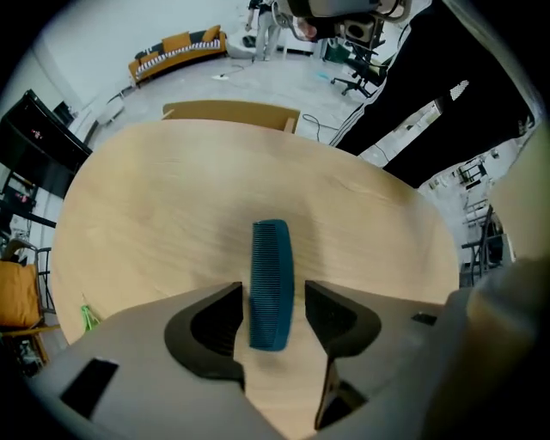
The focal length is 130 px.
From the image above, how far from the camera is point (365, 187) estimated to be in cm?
15.2

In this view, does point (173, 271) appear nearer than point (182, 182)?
Yes

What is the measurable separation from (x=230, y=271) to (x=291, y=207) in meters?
0.086

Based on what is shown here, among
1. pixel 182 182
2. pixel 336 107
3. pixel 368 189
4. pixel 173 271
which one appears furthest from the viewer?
pixel 336 107

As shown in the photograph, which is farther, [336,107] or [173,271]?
[336,107]

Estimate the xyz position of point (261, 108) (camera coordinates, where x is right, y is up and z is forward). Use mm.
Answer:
(-28, 255, 245)

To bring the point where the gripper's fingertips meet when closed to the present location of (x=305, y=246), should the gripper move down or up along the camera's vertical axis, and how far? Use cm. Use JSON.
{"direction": "up", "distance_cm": 2.7}

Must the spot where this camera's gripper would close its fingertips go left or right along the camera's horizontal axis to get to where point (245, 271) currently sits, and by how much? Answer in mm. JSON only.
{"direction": "left", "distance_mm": 34}

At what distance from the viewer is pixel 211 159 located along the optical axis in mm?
140

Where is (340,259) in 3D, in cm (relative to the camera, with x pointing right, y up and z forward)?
(7.0, -4.2, 12.4)

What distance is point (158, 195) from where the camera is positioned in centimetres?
12.1

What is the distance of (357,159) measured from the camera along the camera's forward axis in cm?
16.3

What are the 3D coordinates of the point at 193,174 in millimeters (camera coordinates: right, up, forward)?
(-92, 52, 133)

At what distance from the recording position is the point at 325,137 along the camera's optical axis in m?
0.853

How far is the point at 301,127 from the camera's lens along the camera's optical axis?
0.851m

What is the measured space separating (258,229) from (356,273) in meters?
0.115

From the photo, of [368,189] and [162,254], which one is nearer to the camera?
[162,254]

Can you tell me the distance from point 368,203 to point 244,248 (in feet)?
0.523

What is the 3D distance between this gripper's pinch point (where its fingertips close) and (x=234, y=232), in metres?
0.063

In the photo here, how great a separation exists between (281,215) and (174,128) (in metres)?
0.218

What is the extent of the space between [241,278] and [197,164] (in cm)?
13.8

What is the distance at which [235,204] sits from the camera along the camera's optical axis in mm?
128

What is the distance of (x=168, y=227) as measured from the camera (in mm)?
113

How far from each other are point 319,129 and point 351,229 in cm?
106.6

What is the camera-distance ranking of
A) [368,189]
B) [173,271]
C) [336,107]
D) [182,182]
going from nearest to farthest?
[173,271] → [182,182] → [368,189] → [336,107]

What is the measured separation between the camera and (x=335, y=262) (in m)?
0.123

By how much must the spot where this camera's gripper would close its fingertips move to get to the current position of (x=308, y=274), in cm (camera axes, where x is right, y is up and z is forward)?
(2.5, 0.1, 0.7)
